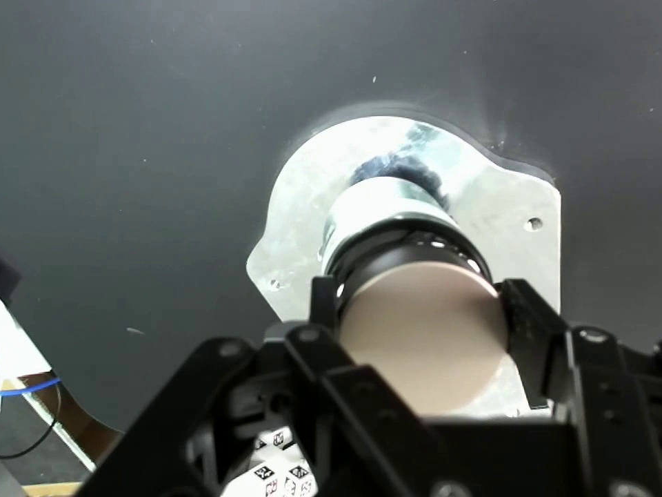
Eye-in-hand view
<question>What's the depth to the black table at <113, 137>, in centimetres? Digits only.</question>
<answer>32.4</answer>
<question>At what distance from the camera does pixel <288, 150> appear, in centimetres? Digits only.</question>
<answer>29.9</answer>
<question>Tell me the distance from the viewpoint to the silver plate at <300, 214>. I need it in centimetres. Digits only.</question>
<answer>29.4</answer>
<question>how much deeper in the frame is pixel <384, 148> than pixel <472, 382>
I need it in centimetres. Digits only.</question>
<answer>10.3</answer>
